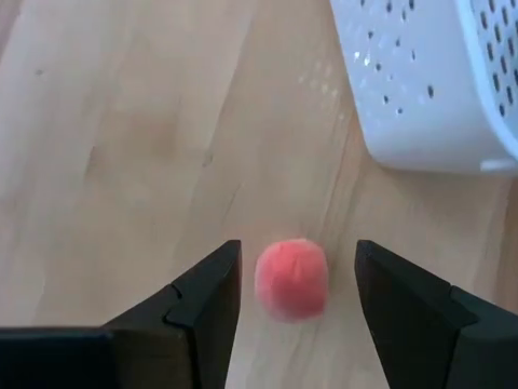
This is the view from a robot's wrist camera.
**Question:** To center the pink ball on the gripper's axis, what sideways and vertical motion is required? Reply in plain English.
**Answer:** You'd go 0.1 inches left and 0.8 inches down.

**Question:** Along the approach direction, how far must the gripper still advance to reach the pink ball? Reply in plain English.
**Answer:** The pink ball is 0.8 inches ahead.

